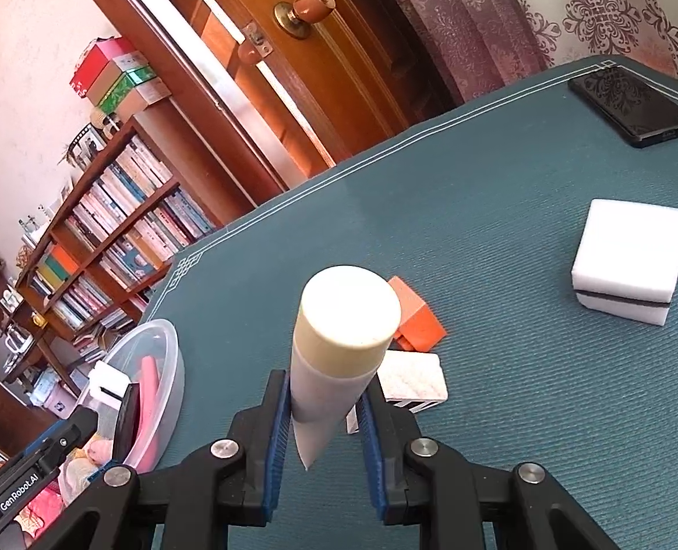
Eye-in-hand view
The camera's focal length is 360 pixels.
Compare the depth of the surface at 241,357 and the surface at 155,444; which is closer to the camera? Answer: surface at 155,444
What's the camera depth reading for the surface at 311,255 (millimeters)? Answer: 338
depth of the surface at 336,240
Answer in millimeters. Answer: 331
Measured from the camera, is the surface at 179,20 farther than the surface at 264,331? Answer: yes
How far does the camera sit from the surface at 371,514 (millimeters)? Answer: 138
